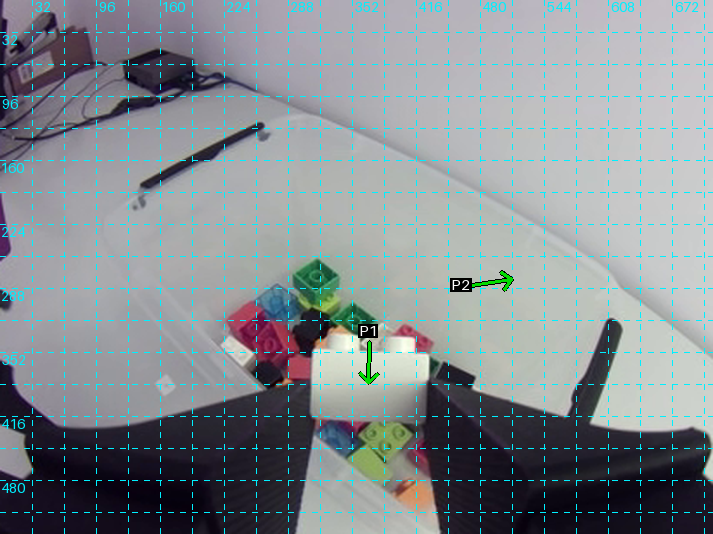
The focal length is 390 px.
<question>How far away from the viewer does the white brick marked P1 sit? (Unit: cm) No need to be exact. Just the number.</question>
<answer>10</answer>
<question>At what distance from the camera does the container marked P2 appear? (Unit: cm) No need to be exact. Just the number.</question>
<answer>25</answer>
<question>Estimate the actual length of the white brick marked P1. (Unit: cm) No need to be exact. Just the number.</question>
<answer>3</answer>
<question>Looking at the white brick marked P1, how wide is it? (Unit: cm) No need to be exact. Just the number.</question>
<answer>2</answer>
